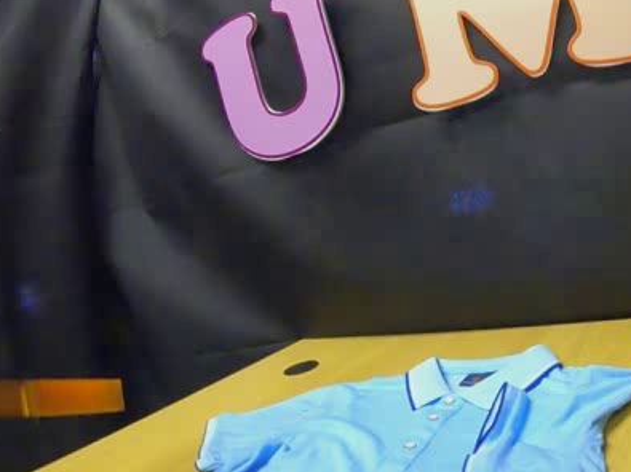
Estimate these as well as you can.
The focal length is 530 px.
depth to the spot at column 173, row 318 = 100.6 cm
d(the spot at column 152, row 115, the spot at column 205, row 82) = 15.9 cm
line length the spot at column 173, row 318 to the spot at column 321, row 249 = 40.5 cm
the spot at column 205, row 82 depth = 85.2 cm
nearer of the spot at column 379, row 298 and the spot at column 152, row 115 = the spot at column 379, row 298
